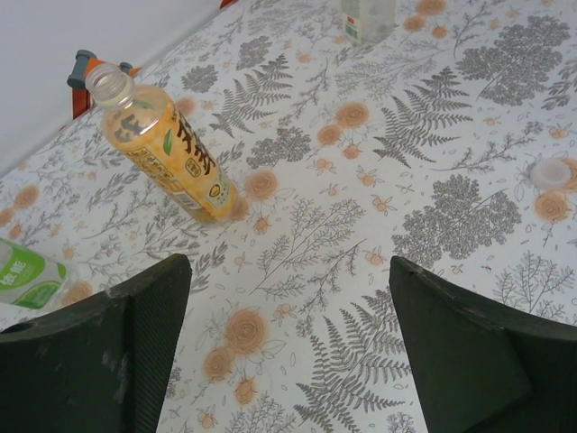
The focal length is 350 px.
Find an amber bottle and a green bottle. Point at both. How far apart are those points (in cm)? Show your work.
Amber bottle: at (166, 150), depth ≈ 29.4 cm
Green bottle: at (27, 275), depth ≈ 37.0 cm
Gap across the image ≈ 21.0 cm
Depth gap = 37.0 − 29.4 = 7.6 cm
Straight-line distance = √(gap across the image² + depth gap²) = √(21.0² + 7.6²) = 22.3 cm
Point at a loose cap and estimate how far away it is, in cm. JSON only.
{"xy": [550, 171], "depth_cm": 35.0}
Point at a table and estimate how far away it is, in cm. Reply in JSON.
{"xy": [297, 207], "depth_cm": 41.1}
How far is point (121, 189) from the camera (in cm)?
48.4
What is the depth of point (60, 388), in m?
0.07
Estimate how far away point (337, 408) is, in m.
0.32
